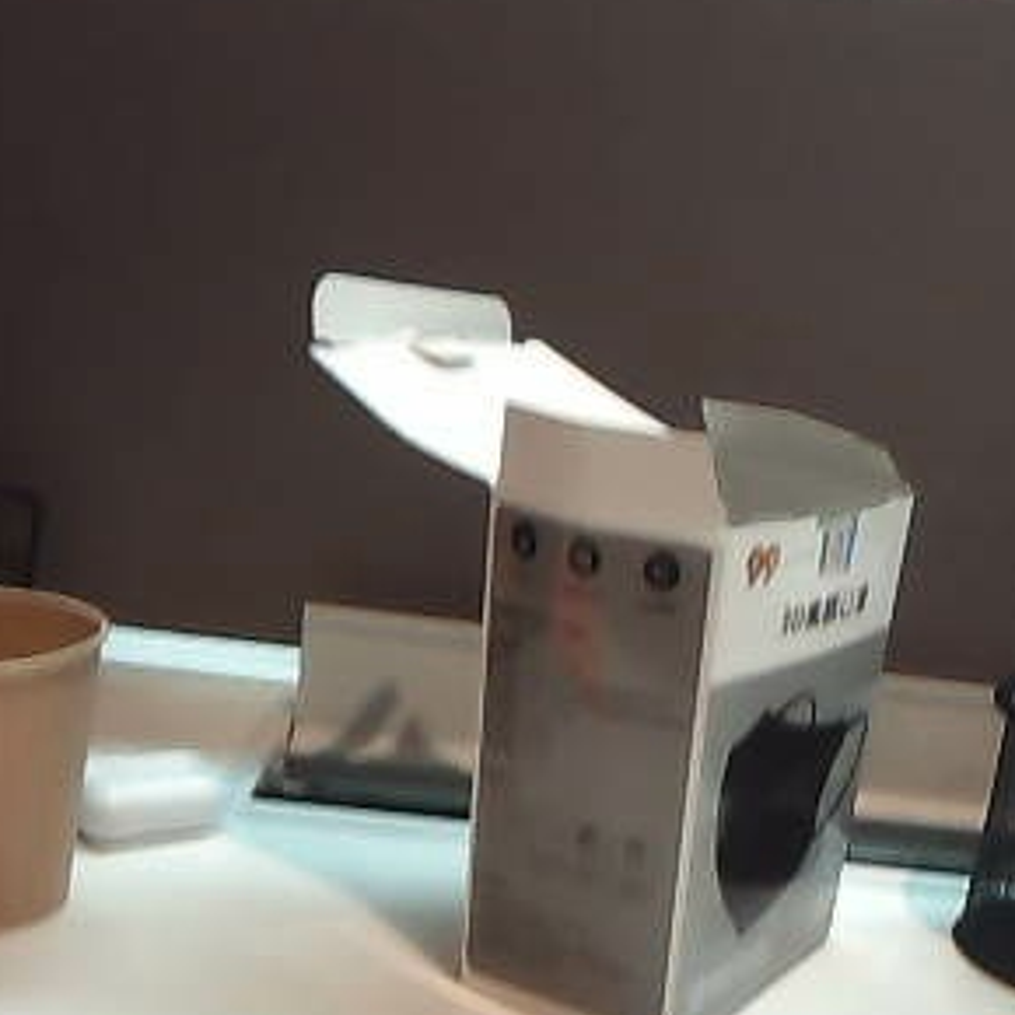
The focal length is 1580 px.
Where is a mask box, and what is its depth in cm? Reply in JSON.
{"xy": [691, 589], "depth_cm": 44.5}
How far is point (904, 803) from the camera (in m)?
0.74
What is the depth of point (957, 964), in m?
0.59
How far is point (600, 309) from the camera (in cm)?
69.2
